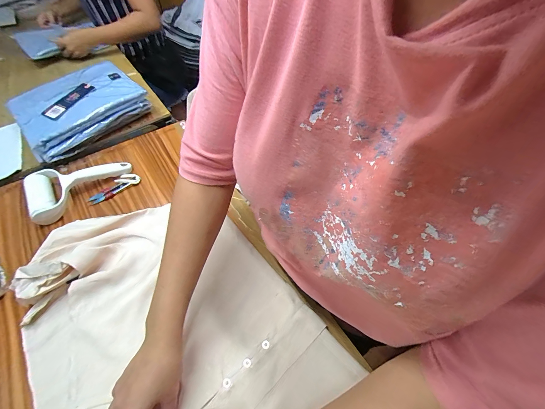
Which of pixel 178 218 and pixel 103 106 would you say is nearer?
pixel 178 218

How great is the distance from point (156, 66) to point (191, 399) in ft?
3.920

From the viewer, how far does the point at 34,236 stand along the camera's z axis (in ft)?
1.607

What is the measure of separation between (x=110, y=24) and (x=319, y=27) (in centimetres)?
107.8

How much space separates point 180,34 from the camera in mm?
1569

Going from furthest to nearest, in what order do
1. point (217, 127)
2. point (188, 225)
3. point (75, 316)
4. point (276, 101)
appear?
point (75, 316) → point (188, 225) → point (217, 127) → point (276, 101)

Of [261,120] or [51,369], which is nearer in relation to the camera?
[261,120]

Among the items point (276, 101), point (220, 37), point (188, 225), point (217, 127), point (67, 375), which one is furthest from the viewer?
point (67, 375)

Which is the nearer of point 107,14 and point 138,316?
point 138,316

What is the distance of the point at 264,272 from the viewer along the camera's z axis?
431 millimetres

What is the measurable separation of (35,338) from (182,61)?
1286 mm

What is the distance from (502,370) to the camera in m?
0.175

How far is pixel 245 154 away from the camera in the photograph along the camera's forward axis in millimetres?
222

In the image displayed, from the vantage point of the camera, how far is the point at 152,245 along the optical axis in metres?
0.460

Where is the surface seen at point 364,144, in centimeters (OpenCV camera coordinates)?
(6.2, -4.0, 16.9)

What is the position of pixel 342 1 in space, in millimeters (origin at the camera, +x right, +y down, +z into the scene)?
(39, -114, 142)

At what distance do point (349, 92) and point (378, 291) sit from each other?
5.49 inches

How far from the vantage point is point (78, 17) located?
98.8 centimetres

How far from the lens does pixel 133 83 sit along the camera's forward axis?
2.012 ft

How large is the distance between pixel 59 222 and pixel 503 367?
65.9 centimetres

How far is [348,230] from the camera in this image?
0.188 metres

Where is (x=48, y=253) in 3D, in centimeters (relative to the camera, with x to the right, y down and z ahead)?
(-35.8, 7.8, 40.4)

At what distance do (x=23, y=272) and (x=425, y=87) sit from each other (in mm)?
543
